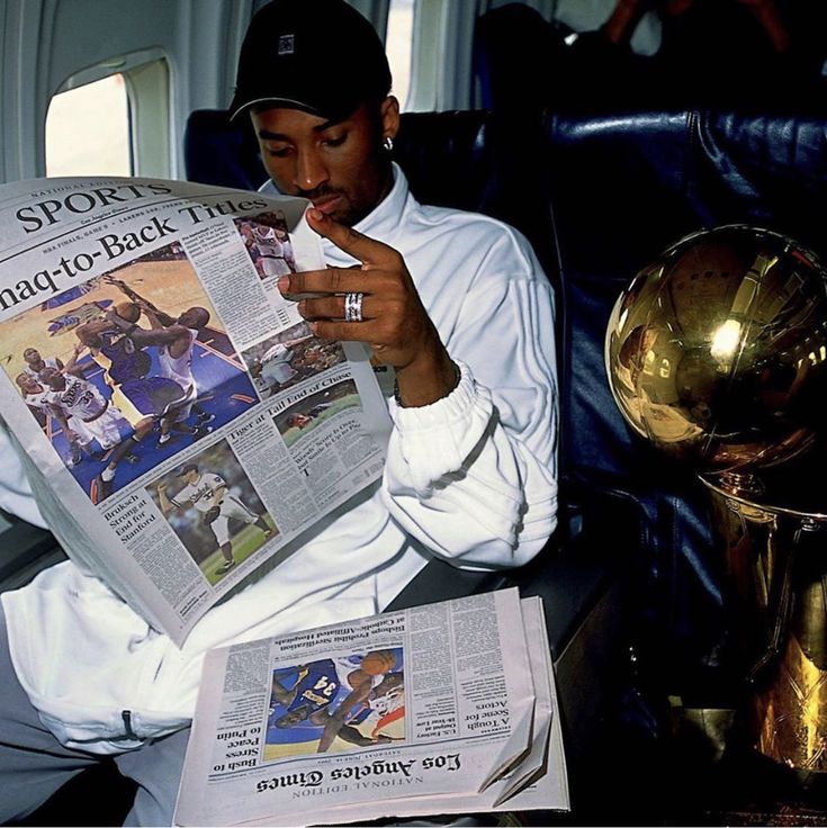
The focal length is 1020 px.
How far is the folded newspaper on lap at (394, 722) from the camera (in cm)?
102.2
